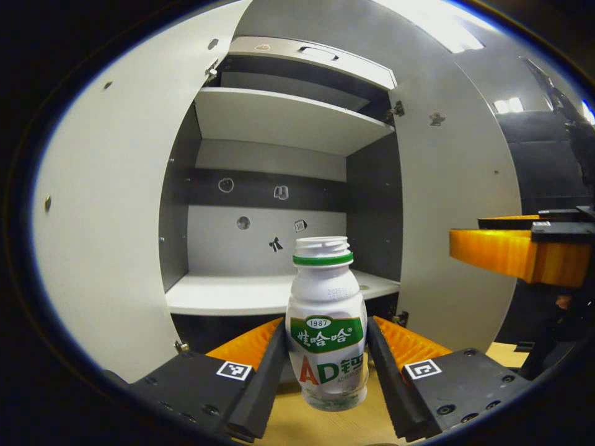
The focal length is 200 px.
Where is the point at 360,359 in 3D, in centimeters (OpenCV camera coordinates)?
(3.9, 10.9, 10.3)

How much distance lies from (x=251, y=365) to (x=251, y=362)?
0.035ft

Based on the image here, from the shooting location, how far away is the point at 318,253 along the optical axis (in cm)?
11.3

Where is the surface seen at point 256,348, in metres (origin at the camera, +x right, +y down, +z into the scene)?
(-0.029, 0.085, 0.097)

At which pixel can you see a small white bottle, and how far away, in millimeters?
(327, 322), 102 millimeters

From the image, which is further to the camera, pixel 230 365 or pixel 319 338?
pixel 319 338

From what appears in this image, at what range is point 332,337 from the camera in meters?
0.10

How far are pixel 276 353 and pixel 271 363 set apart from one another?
0.47 inches

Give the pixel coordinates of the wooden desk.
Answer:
(328,428)

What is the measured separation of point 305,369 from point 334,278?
8.3 centimetres

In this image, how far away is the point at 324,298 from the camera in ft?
0.35

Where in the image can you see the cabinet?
[279,291]

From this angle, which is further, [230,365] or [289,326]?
[289,326]

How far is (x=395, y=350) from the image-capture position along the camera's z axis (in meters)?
0.08

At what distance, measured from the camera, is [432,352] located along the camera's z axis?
0.07 m

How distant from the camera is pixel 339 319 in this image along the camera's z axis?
4.02 inches

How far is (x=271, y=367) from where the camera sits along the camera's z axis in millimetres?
81

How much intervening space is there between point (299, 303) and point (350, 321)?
0.03 meters

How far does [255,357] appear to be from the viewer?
0.09 m

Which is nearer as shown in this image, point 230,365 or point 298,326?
point 230,365
